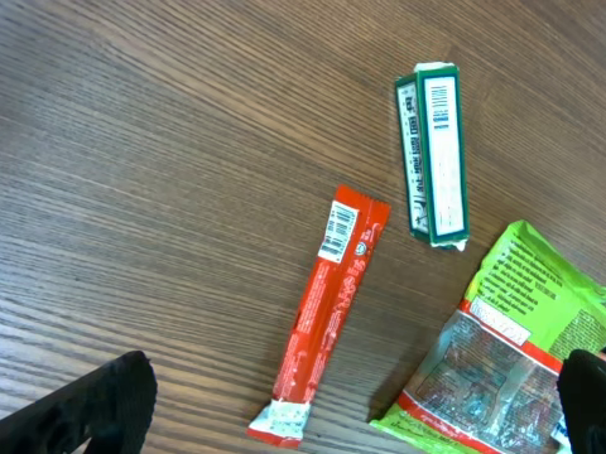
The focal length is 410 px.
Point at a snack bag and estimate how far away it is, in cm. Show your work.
Position in the image: (360, 213)
Opposite edges: (299, 311), (341, 328)
Size in the image = sqrt((341 - 299)**2 + (328 - 311)**2) = 45 px
Actual size ~ 2.7 cm
Distance = focal length * actual size / size in the image = 410 * 2.7 / 45 = 24.6 cm
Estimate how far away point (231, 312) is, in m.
0.225
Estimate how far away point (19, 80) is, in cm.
17.7
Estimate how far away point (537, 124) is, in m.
0.280
